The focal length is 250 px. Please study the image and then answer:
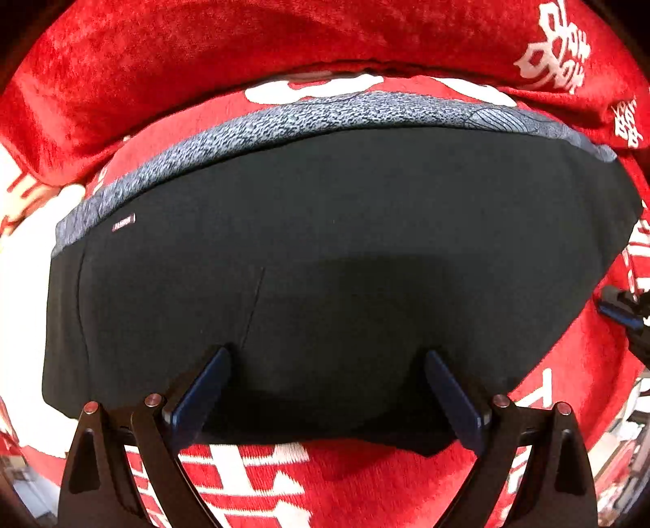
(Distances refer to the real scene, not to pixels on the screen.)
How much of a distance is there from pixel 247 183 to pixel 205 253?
0.046m

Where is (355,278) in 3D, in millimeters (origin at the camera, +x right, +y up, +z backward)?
(13, -1, -114)

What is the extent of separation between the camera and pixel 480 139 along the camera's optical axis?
0.138 meters

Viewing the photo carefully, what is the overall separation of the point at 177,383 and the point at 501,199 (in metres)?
0.192

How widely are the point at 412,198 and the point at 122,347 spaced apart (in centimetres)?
18.5

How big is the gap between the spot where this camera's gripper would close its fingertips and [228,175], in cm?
11.1

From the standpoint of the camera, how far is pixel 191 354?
4.21 inches

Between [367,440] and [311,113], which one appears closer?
[367,440]

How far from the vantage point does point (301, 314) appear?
0.363ft

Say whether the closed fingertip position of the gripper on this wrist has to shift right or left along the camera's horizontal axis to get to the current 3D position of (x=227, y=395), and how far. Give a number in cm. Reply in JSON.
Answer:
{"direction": "left", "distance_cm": 4.6}

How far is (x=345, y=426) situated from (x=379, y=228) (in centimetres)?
9.4

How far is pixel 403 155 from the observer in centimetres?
13.3

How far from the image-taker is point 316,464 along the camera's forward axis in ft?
0.300

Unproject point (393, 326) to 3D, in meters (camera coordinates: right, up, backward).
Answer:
(0.030, -0.022, -0.107)

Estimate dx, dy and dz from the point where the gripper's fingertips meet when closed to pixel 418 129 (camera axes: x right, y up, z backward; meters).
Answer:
(0.061, 0.132, -0.008)

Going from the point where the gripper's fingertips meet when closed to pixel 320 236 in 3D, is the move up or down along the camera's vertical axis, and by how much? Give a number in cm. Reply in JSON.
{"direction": "up", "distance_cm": 5.4}

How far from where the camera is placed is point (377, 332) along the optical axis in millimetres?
107

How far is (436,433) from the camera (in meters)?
0.092

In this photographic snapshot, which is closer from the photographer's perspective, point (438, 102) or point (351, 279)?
point (351, 279)

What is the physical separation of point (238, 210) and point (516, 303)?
6.20 inches

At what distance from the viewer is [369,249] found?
11.7 centimetres

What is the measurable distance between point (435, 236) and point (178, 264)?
0.135m

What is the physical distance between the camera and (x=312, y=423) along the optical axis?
0.097 m

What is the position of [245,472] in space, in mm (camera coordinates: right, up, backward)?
(-39, -95, -90)
